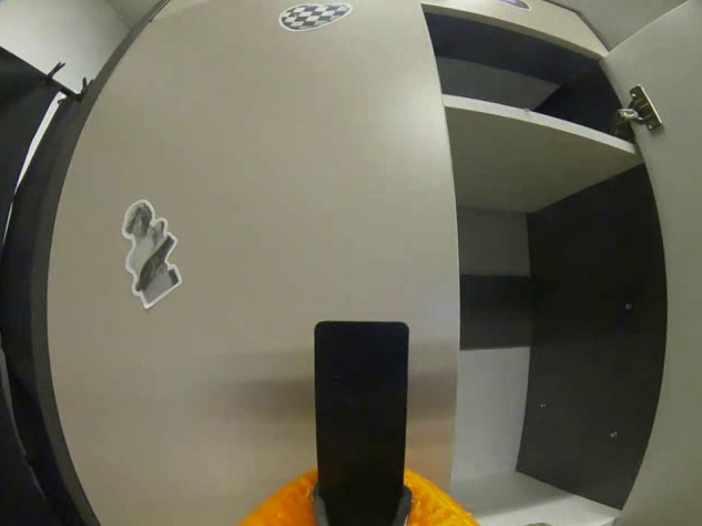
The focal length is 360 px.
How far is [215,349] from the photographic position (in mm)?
155

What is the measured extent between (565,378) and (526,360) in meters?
0.08

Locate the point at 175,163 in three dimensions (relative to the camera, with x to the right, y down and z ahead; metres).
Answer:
(-0.094, -0.065, 0.170)

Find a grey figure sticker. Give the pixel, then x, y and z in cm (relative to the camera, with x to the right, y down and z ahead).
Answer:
[151,253], at (-10.1, -0.9, 16.0)

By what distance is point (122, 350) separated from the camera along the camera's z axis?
150mm

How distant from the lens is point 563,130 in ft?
0.75

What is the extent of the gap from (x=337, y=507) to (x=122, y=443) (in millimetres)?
132

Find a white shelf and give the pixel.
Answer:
[533,133]

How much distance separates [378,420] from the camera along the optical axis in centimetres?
10.6

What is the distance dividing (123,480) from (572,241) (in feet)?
1.60

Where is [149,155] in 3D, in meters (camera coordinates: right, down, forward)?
(-0.113, -0.073, 0.170)

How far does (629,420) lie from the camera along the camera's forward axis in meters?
0.23

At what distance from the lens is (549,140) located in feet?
0.81

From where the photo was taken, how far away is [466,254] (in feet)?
1.46

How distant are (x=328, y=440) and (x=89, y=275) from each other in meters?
0.16

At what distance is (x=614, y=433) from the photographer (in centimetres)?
24.4

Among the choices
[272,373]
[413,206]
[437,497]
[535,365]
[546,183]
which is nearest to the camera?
[437,497]

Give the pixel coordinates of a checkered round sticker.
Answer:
[314,17]

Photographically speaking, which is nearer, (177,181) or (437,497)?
(437,497)

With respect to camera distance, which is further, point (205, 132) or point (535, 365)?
point (535, 365)
